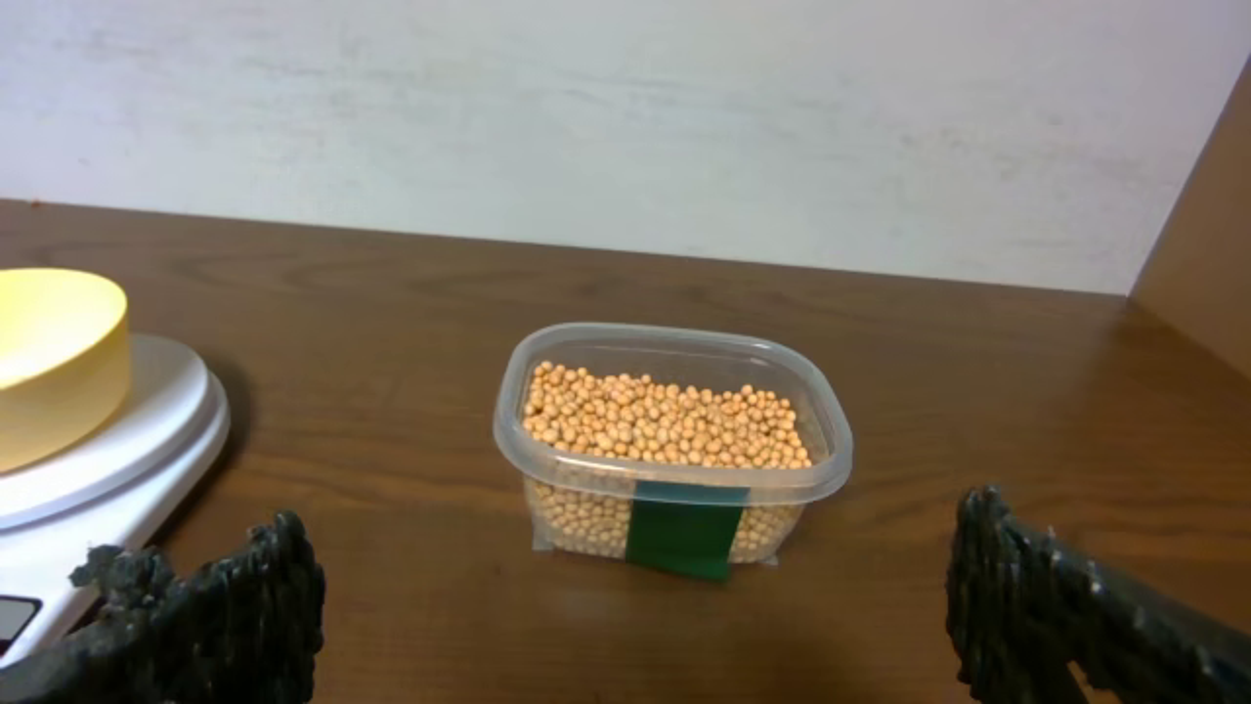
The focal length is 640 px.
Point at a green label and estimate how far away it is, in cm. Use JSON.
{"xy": [679, 540], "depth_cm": 28.1}
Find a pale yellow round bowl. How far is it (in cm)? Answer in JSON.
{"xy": [63, 306], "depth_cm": 31.1}
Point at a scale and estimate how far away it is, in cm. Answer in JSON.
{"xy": [98, 495], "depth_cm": 26.6}
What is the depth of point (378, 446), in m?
0.352
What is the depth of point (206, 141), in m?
0.555
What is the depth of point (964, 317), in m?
0.562
